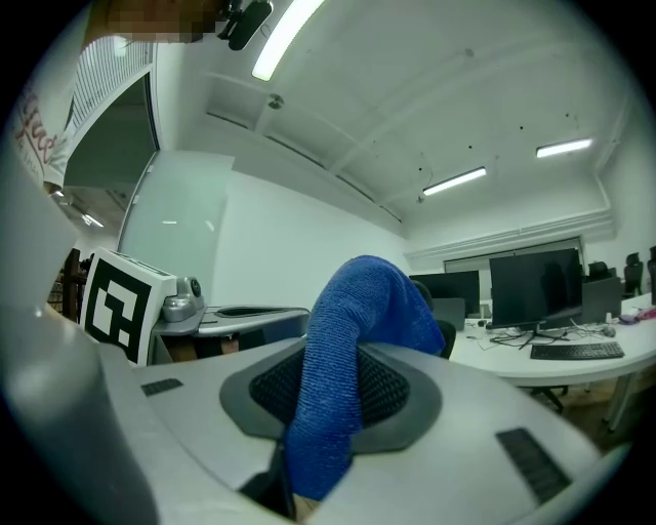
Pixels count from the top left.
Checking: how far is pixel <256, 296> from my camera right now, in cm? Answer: 165.1cm from the camera.
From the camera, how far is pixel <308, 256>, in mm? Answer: Estimated at 2123mm.
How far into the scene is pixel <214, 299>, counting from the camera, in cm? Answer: It's 137.3cm away.
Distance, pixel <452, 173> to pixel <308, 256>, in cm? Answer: Estimated: 338.5cm.
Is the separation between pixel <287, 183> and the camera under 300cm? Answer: Yes.
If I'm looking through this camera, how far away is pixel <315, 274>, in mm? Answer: 2158mm, roughly.
